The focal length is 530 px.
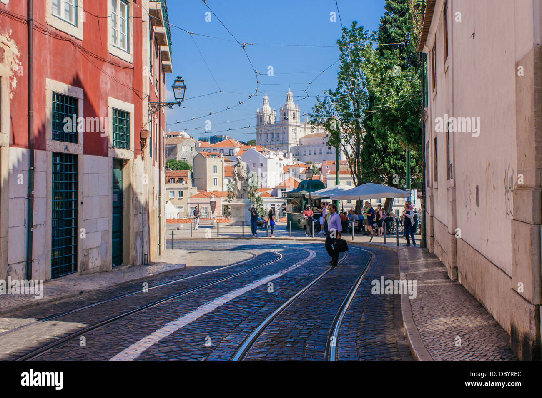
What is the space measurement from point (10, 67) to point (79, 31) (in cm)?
262

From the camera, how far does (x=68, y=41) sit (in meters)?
11.5

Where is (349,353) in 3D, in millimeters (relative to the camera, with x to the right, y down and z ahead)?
(883, 1745, 5949)

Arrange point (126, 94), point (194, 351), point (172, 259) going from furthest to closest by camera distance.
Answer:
point (172, 259)
point (126, 94)
point (194, 351)

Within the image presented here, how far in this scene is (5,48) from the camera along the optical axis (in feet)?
31.3

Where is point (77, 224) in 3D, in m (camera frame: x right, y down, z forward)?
(-4.42, 0.59, 12.04)

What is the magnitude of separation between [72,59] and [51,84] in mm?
1109

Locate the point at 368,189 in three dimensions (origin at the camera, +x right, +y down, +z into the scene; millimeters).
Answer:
(4829, -465, 26125)

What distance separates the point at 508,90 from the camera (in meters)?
6.17

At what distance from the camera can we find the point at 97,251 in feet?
41.8

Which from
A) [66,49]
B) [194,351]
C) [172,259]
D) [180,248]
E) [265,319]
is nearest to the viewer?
[194,351]

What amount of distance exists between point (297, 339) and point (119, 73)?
9.84 meters

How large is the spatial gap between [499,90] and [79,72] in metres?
9.04

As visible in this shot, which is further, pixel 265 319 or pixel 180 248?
pixel 180 248

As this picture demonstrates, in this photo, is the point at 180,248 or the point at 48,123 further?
the point at 180,248

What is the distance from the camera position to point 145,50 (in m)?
15.2

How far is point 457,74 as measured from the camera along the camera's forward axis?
1046 cm

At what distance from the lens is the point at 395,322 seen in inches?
300

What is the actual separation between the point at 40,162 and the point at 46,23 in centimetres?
286

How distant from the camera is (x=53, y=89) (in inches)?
430

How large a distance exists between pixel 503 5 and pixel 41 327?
282 inches

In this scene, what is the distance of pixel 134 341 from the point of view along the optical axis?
20.6ft

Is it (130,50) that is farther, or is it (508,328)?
(130,50)
